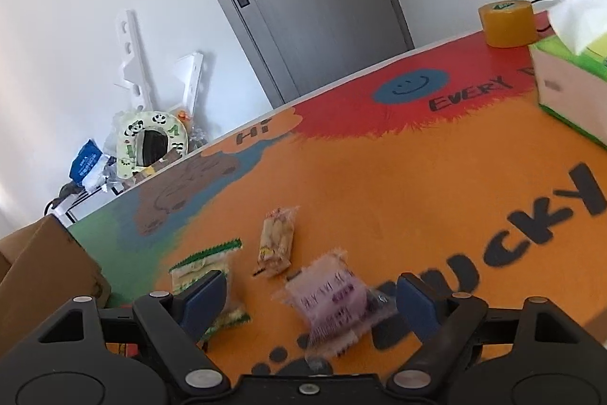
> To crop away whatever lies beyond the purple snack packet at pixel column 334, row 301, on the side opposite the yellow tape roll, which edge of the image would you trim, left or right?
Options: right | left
left
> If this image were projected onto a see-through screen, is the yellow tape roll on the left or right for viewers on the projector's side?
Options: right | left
right
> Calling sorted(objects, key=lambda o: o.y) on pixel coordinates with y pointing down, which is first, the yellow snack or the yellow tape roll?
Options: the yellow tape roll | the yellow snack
the yellow tape roll
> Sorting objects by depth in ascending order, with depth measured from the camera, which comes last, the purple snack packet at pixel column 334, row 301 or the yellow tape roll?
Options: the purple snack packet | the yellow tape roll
the yellow tape roll
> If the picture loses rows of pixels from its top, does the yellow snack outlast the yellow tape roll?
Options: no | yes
yes
